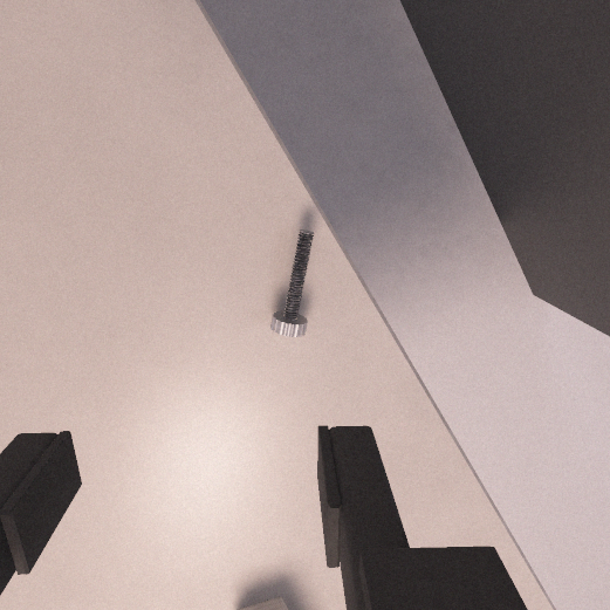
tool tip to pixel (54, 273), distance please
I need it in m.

0.171

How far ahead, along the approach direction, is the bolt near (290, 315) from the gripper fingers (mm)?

129

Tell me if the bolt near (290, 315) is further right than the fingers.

yep

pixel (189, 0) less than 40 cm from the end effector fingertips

yep

